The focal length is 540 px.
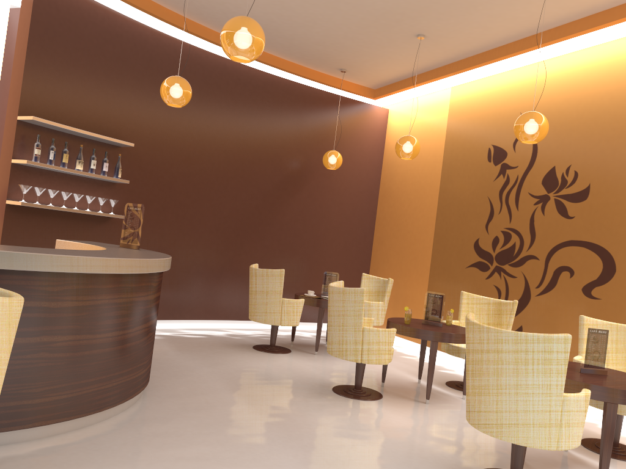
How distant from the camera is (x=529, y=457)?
3.91m

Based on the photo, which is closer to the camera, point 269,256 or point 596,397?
point 596,397

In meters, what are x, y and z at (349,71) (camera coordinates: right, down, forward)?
(0.56, -2.45, 8.14)

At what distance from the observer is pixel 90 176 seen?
6.04 metres

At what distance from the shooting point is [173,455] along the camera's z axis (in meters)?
3.20

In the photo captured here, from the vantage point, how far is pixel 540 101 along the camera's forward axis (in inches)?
255

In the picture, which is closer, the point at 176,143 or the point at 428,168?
the point at 176,143

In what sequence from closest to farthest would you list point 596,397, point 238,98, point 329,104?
point 596,397 → point 238,98 → point 329,104

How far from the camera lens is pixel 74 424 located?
3.39m

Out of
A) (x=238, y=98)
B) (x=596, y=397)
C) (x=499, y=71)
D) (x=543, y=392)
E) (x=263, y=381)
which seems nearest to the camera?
(x=543, y=392)

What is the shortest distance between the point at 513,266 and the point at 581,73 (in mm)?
2307

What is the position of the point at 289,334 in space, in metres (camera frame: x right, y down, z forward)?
(-0.34, 1.46, 7.87)

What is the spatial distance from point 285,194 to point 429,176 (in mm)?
2188

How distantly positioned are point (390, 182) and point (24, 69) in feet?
18.0

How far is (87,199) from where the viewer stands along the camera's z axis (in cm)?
616

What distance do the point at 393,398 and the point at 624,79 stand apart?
4.01m

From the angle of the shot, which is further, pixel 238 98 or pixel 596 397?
pixel 238 98

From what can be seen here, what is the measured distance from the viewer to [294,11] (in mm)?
6277

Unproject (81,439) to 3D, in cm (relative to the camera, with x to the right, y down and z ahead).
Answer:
(-140, 124, 327)

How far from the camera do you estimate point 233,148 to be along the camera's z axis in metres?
7.78

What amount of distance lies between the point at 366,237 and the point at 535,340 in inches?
242

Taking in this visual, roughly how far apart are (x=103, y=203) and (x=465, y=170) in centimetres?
471

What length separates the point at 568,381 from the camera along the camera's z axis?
3488mm
